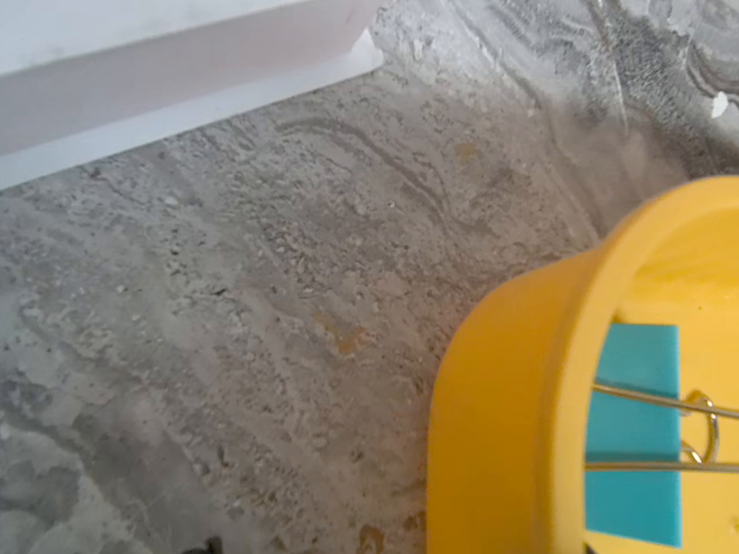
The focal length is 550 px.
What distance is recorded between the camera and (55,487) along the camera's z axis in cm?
11.0

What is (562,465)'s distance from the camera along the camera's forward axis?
0.074 meters

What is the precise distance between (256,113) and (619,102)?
11.7 cm

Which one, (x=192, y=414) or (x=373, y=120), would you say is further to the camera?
(x=373, y=120)

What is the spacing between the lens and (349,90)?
13.9cm

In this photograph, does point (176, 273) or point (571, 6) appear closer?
point (176, 273)

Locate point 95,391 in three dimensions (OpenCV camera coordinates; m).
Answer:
(-0.055, 0.021, 0.114)

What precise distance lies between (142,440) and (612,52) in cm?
17.0

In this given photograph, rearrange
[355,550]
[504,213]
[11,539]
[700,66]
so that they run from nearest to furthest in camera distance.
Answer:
[11,539], [355,550], [504,213], [700,66]

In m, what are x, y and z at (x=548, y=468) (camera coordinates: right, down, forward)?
(0.024, 0.024, 0.074)

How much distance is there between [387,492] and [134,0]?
10.8 centimetres

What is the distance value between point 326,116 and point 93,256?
60mm

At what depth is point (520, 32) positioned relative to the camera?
16.1 cm

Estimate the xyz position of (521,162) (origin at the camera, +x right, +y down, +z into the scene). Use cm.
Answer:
(4.4, -3.1, 15.6)

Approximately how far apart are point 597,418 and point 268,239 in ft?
0.294

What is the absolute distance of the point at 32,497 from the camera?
10.9cm

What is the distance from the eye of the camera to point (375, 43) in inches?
5.61

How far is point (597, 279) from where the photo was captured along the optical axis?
81 mm

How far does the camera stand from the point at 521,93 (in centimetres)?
15.9

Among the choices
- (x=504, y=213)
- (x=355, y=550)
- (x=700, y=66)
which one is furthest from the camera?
(x=700, y=66)

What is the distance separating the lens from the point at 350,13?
0.351 feet

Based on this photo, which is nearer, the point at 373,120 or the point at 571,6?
the point at 373,120
